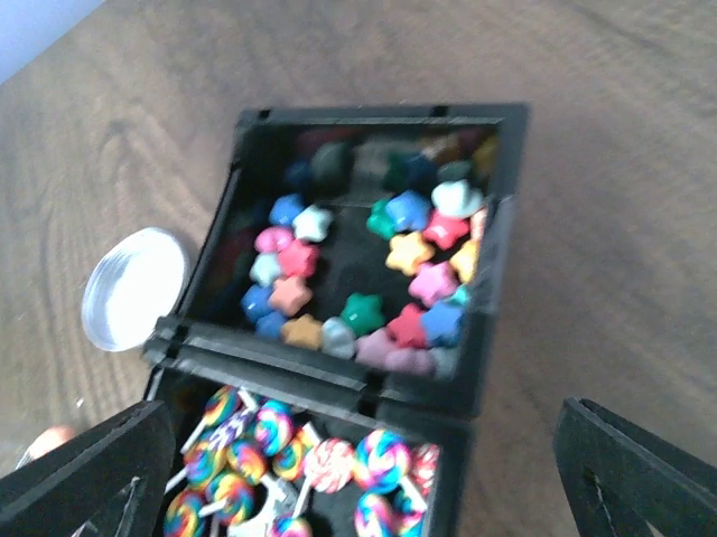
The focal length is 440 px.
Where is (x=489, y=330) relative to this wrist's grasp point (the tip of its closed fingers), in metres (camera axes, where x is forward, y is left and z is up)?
(0.046, -0.041, 0.014)

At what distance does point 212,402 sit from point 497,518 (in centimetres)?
15.5

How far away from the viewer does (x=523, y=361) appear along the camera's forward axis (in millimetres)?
207

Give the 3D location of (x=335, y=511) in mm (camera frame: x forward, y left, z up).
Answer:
(208, 10, -117)

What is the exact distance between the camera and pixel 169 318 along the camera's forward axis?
0.624 feet

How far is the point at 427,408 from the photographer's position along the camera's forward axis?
140 mm

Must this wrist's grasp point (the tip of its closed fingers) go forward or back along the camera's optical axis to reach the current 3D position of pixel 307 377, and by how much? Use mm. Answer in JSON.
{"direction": "forward", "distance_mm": 62}

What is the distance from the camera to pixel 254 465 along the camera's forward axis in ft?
0.710

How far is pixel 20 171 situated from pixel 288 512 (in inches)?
16.86

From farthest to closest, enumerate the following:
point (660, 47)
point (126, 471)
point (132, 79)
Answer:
1. point (132, 79)
2. point (660, 47)
3. point (126, 471)

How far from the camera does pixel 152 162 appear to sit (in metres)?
0.361

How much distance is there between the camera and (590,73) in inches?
9.91

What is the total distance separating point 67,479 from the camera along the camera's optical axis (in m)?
0.063

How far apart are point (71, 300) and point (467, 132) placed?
31.9 cm

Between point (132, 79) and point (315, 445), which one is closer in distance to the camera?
point (315, 445)

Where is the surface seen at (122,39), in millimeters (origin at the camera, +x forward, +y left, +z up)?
(455, 246, 241)

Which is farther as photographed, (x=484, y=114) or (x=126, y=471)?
(x=484, y=114)

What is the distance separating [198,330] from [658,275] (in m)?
0.208

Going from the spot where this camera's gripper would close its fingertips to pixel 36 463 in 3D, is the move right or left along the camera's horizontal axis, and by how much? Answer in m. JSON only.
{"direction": "left", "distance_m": 0.049}

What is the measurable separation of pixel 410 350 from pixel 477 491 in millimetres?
69

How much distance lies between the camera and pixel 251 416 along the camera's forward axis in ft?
0.740

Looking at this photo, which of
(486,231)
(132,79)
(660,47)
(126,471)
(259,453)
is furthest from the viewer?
(132,79)

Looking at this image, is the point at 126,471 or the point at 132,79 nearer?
the point at 126,471

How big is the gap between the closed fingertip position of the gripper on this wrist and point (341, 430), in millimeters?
135

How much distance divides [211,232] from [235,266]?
0.083 ft

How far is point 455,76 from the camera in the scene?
11.23 inches

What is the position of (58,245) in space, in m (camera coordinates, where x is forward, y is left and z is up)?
(0.365, 0.251, 0.019)
